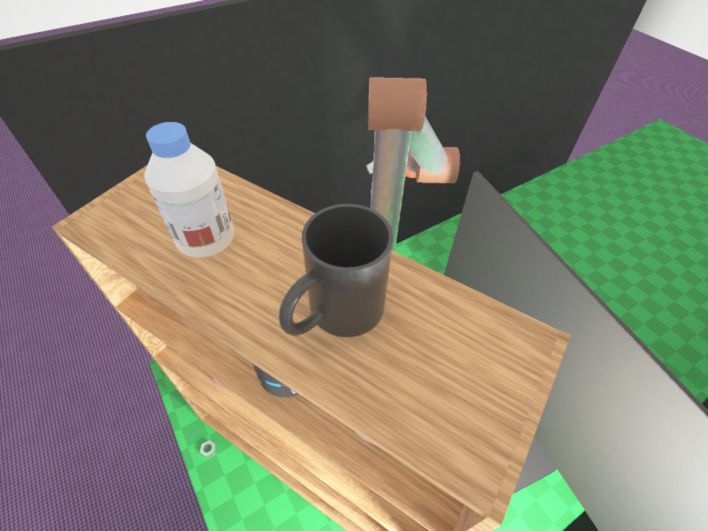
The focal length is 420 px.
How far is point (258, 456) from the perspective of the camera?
0.813m

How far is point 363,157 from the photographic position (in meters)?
1.255

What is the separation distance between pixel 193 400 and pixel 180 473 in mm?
980

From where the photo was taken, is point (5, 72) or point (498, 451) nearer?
point (498, 451)

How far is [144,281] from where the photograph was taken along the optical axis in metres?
0.386

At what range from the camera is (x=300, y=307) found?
371 millimetres

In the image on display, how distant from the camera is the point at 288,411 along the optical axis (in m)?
0.452

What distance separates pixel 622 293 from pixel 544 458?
1.684 feet

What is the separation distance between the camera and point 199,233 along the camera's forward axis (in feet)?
1.250

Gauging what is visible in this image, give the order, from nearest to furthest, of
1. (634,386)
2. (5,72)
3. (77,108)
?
(634,386)
(5,72)
(77,108)

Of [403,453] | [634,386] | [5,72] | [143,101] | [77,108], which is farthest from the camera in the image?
[143,101]

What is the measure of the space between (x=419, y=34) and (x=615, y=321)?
885 millimetres

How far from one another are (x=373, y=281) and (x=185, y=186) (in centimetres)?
17.4

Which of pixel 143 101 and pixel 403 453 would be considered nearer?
pixel 403 453

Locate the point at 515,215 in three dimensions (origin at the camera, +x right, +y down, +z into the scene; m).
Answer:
(0.223, -0.069, 0.581)

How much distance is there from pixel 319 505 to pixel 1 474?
1431 millimetres

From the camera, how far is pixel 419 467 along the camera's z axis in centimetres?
29.0

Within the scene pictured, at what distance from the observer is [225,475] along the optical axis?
2.620 ft

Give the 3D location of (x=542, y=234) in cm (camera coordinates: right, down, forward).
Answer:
(54.0, -8.7, 120.7)

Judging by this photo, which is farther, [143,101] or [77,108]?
[143,101]

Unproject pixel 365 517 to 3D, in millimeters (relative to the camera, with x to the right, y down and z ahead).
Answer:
(17, 377, 631)

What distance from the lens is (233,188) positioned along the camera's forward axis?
0.469 meters

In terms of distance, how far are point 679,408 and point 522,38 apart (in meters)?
1.202
